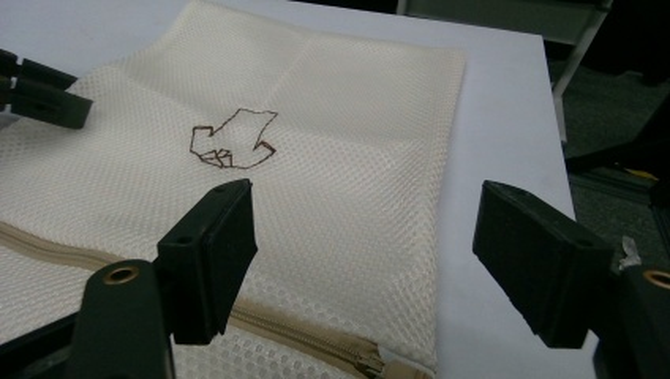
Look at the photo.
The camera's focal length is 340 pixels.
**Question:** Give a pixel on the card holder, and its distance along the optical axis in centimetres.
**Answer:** no card holder in view

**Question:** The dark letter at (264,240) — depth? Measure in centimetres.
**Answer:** not found

